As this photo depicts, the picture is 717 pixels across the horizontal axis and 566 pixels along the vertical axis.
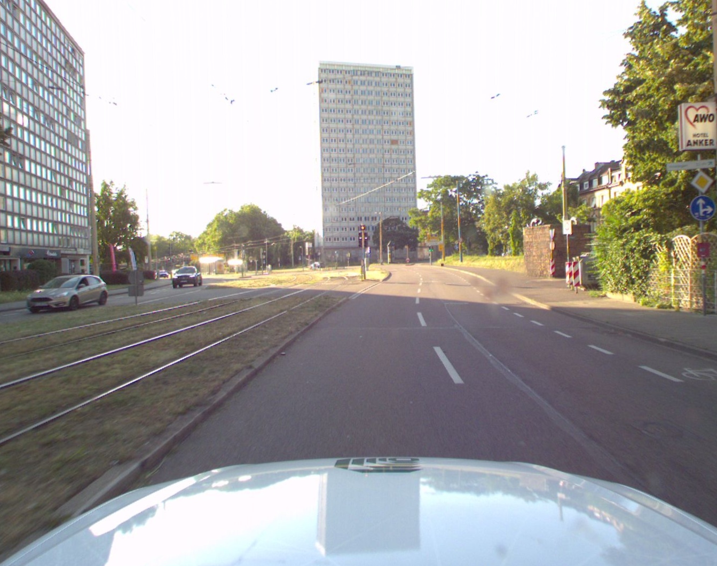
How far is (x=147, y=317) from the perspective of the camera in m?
16.0

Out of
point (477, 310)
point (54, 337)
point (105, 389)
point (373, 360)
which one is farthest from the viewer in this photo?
point (477, 310)

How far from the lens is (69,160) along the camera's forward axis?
215 feet

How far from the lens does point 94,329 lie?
1291 cm

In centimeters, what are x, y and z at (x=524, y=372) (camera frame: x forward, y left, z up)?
(731, -235, -124)

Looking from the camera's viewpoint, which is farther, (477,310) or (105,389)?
(477,310)

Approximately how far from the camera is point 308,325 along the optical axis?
12.5 m

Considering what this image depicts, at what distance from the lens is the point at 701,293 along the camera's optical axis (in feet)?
42.8

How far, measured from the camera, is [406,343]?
10.1 m

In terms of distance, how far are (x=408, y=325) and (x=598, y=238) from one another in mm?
10087

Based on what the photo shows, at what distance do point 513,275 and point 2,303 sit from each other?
3232cm

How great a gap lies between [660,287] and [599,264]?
372 centimetres

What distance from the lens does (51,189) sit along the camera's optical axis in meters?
59.1

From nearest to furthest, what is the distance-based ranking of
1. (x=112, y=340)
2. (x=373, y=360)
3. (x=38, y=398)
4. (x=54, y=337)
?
1. (x=38, y=398)
2. (x=373, y=360)
3. (x=112, y=340)
4. (x=54, y=337)

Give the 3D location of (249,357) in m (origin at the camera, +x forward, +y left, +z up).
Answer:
(8.15, 1.68, -1.13)

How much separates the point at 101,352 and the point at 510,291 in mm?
19285

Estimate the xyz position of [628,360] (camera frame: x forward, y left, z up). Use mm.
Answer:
(8071, -4243, -1192)

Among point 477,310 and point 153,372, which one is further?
point 477,310

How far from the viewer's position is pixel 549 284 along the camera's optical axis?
93.0 ft

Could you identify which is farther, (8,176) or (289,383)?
(8,176)

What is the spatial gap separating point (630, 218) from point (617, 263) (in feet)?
8.06

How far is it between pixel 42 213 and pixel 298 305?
1977 inches

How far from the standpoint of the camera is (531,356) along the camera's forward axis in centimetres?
861
